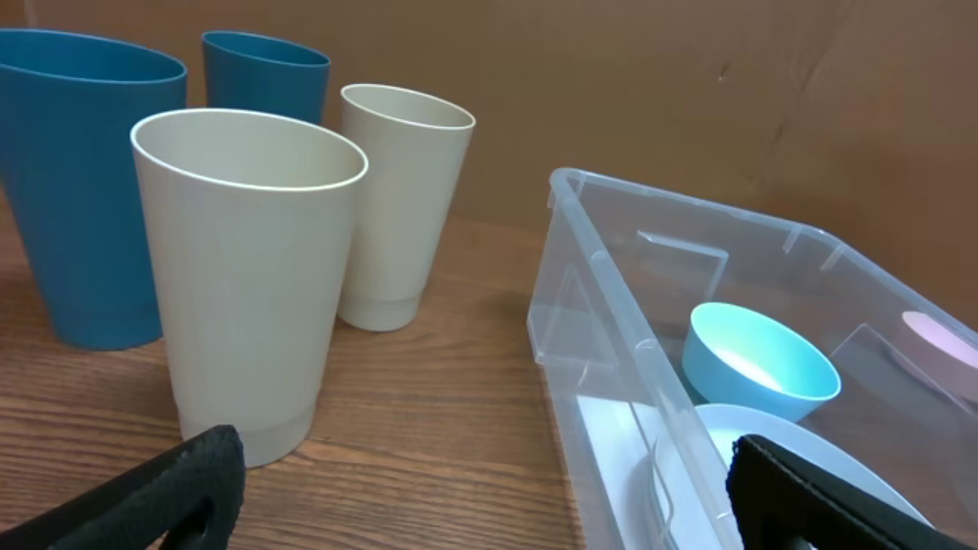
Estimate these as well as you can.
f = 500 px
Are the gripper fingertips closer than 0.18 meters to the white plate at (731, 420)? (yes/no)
no
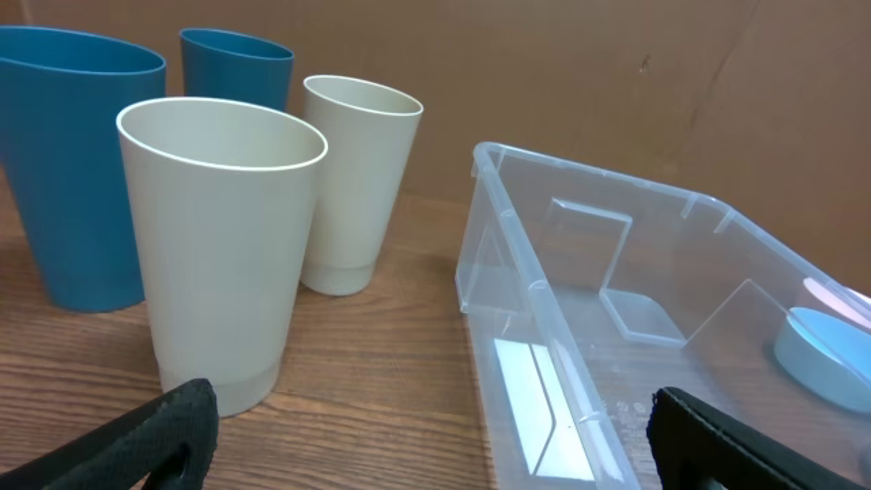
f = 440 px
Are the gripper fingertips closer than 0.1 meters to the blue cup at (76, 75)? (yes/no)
no
